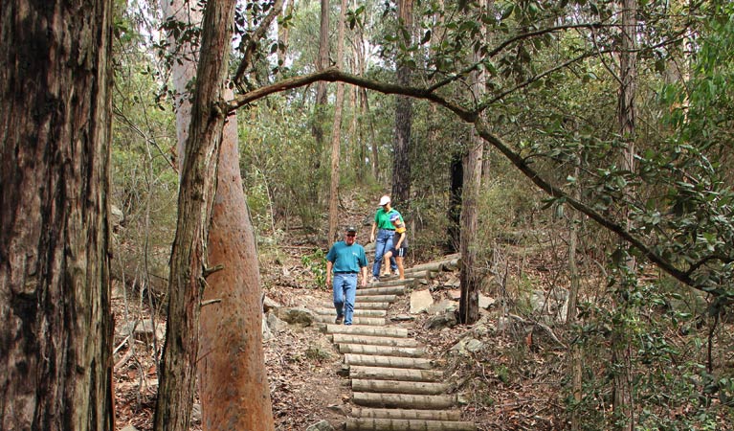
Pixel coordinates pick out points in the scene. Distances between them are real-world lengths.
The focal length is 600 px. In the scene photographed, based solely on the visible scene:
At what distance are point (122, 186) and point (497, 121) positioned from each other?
6.88 meters

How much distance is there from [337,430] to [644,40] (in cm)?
572

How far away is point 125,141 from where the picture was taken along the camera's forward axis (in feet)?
28.8

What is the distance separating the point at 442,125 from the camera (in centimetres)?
1576

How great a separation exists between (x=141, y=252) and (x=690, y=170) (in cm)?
689

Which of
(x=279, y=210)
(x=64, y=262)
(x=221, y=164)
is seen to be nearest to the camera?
(x=64, y=262)

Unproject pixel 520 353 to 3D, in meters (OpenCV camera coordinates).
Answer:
(2.28, 2.06, 8.95)

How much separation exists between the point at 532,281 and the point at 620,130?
4.02m

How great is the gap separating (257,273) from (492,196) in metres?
5.79

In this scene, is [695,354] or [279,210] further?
[279,210]

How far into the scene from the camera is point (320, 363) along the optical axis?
9.69 metres

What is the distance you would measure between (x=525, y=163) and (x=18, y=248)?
273 cm

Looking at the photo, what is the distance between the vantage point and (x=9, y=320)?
6.10 ft

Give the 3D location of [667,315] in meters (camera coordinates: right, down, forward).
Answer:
(2.61, 0.87, 5.22)

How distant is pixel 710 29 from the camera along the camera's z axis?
5.36 metres

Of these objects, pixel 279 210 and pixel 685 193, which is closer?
pixel 685 193

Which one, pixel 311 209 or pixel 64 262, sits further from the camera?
pixel 311 209

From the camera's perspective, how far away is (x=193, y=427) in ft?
25.4

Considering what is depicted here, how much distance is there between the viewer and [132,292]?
9.20 m

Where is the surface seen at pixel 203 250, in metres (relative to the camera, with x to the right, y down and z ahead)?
(-0.75, 0.16, 2.76)

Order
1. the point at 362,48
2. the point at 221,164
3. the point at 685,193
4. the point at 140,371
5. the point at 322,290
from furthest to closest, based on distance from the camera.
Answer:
the point at 362,48
the point at 322,290
the point at 140,371
the point at 221,164
the point at 685,193

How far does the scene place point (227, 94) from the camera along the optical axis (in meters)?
6.42

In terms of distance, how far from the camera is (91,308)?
6.81ft
